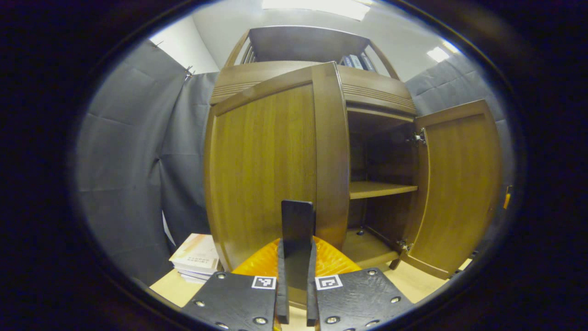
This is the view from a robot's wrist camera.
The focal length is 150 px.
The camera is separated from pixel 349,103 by 29 cm.
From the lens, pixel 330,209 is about 14 cm away.
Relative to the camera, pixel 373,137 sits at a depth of 55 cm.
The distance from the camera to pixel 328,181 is 14 cm.
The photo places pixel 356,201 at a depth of 61 cm.
